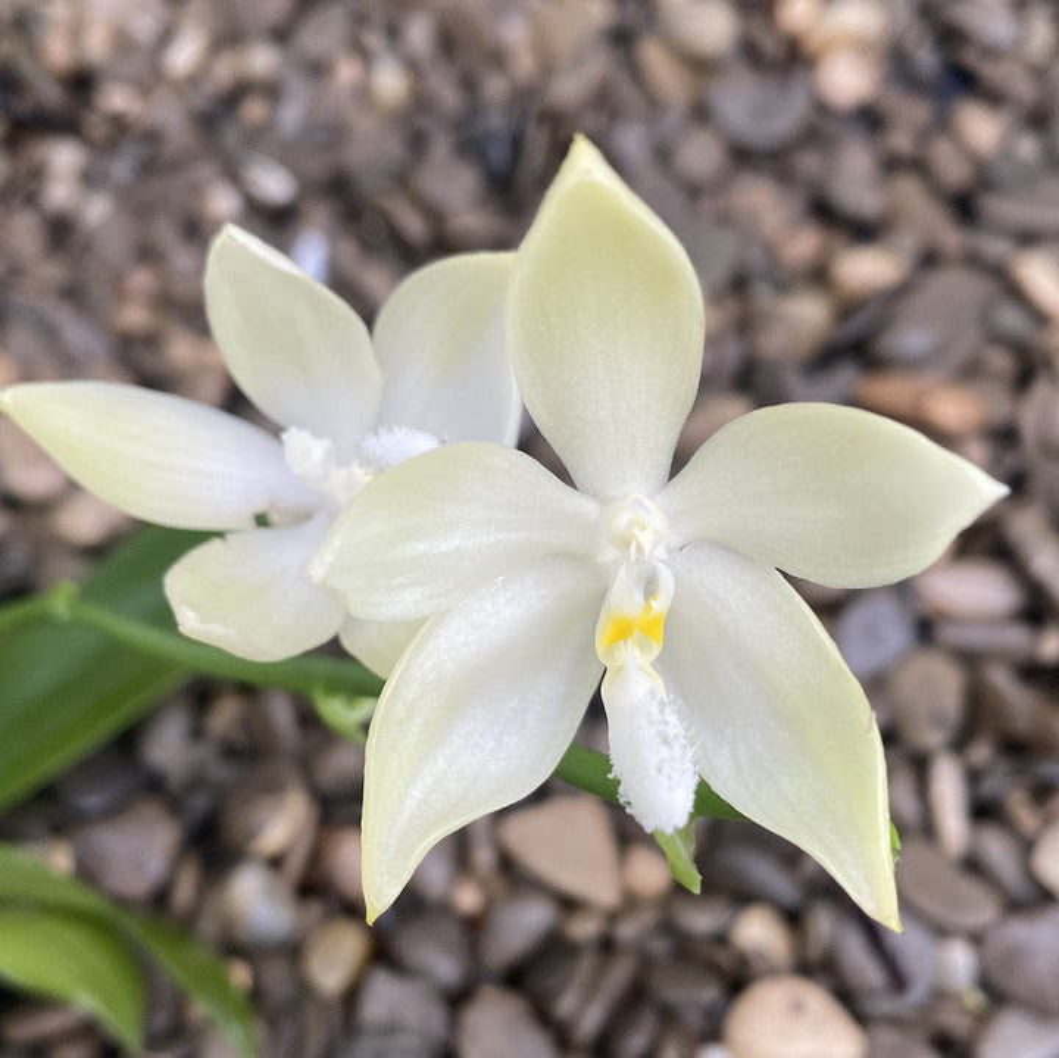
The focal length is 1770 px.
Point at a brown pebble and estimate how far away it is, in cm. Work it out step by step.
Pixel: (922, 400)
Edge pixels: (856, 386), (987, 417)
Apparent span = √((987 − 856)² + (417 − 386)²) = 135 px
Physical span ≈ 1.5 cm
Distance from the camera = focal length × physical span / apparent span = 1770 × 1.5 / 135 = 19.7 cm
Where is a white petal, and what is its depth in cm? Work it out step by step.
Pixel: (780, 718)
Edge pixels: (686, 551), (895, 927)
Apparent span = √((895 − 686)² + (927 − 551)²) = 430 px
Physical span ≈ 2.8 cm
Distance from the camera = focal length × physical span / apparent span = 1770 × 2.8 / 430 = 11.5 cm
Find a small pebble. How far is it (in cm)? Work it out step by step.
Pixel: (567, 846)
Edge pixels: (514, 811), (619, 883)
Apparent span = √((619 − 514)² + (883 − 811)²) = 127 px
Physical span ≈ 1.3 cm
Distance from the camera = focal length × physical span / apparent span = 1770 × 1.3 / 127 = 18.1 cm
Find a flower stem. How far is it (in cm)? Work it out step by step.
Pixel: (606, 786)
Edge pixels: (558, 764), (744, 815)
Apparent span = √((744 − 558)² + (815 − 764)²) = 193 px
Physical span ≈ 1.3 cm
Distance from the camera = focal length × physical span / apparent span = 1770 × 1.3 / 193 = 11.9 cm
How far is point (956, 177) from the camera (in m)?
0.222
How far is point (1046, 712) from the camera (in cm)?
18.8
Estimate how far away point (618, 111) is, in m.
0.223
